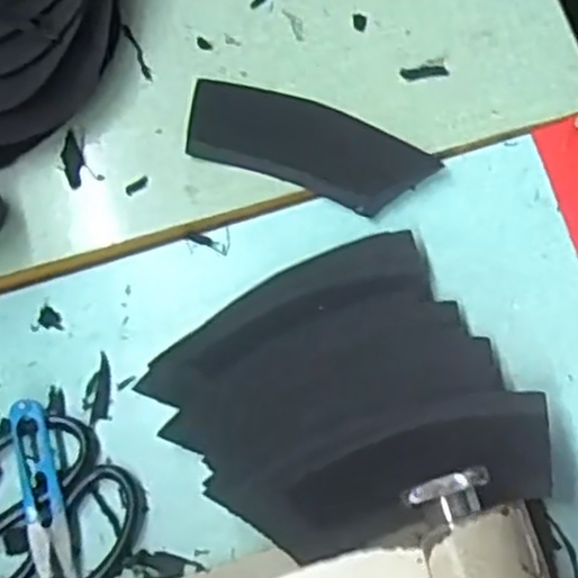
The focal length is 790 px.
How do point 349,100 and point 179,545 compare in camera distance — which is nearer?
point 179,545

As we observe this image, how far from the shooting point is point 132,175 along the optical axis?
507 mm

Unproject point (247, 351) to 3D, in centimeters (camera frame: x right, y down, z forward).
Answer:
(-2.3, 3.6, 46.6)

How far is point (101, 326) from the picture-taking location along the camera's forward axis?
49.7 centimetres

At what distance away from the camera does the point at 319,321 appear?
45.9cm

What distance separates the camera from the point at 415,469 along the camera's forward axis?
1.377 ft

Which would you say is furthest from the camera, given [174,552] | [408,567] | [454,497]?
[174,552]

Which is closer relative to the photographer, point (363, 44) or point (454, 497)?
point (454, 497)

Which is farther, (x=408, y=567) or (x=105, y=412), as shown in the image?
(x=105, y=412)

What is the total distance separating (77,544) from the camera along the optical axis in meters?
0.460

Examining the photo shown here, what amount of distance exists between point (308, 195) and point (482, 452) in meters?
0.189

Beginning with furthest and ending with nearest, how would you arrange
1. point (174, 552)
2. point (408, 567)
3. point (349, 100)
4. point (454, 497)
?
point (349, 100), point (174, 552), point (454, 497), point (408, 567)

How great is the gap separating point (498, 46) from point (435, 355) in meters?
0.214

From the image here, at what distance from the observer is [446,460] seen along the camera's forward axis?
419mm

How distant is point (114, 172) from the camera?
0.509 meters

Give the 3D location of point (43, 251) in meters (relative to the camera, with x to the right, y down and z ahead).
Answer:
(-0.148, -0.023, 0.501)

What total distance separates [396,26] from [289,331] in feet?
0.716

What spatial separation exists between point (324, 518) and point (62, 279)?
0.221 meters

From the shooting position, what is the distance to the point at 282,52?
52.0 centimetres

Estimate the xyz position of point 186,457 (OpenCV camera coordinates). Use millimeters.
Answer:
(-58, 96, 464)

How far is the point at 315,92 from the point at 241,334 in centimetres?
16.3

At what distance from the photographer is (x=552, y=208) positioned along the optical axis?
47.4cm

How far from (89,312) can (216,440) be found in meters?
0.119
